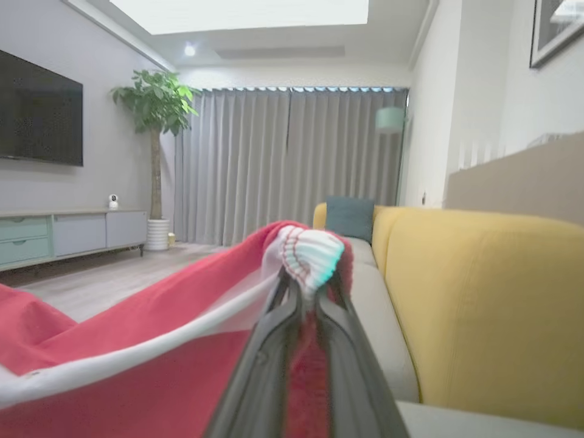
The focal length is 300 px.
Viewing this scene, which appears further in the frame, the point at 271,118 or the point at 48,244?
the point at 271,118

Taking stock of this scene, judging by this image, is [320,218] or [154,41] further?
[154,41]

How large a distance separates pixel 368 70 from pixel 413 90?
2.361 feet

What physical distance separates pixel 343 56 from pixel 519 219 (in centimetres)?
365.1

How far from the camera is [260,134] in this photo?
404.5 cm

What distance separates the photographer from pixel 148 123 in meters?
3.469

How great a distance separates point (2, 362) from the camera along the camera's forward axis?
126 millimetres

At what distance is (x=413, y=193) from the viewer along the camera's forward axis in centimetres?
272.3

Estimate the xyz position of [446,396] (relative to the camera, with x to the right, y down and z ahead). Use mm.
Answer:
(301, 348, 541)

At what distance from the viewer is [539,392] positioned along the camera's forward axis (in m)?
0.480

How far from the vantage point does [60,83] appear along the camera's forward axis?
2561 mm

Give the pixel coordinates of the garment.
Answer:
[98,353]

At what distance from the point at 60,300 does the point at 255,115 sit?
303.8cm

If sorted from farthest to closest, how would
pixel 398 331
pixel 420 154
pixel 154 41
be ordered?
pixel 154 41 > pixel 420 154 > pixel 398 331

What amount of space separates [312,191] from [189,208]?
5.743 ft

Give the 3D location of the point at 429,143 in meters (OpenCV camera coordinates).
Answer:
(1.043, -0.571, 2.277)

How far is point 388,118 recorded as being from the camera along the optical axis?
3.176 meters

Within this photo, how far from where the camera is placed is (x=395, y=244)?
1.314 meters
